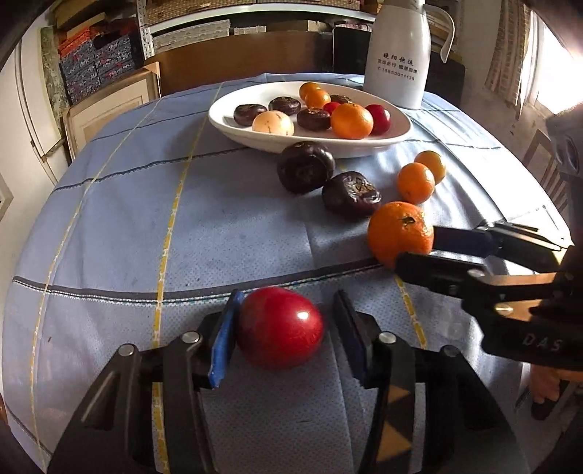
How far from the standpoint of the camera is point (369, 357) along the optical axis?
6.9 centimetres

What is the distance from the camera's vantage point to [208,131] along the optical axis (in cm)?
26.8

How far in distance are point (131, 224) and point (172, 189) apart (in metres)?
0.053

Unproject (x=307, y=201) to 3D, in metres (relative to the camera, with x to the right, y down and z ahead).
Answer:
(0.015, -0.031, 0.178)

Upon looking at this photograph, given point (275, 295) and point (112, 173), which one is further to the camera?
point (112, 173)

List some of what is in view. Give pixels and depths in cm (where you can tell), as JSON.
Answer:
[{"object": "orange", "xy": [399, 230], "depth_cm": 11.8}, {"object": "red fruit", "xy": [281, 328], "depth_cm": 8.1}, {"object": "white plate", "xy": [364, 148], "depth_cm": 17.5}, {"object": "white thermos jug", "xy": [397, 55]}]

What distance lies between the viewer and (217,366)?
68 millimetres

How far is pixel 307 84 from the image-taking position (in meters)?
0.289

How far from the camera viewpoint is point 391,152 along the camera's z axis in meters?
0.234

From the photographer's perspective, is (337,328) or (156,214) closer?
(337,328)

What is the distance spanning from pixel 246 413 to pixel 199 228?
0.131 meters

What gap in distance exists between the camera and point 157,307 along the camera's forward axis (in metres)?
0.123

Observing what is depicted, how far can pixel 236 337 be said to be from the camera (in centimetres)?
9.3

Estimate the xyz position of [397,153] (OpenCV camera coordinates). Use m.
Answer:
(0.132, -0.104, 0.233)

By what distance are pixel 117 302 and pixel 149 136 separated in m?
0.277

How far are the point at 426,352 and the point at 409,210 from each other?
84 mm

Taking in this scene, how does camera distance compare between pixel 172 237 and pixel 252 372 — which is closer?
pixel 252 372

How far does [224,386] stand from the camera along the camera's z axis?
0.317ft
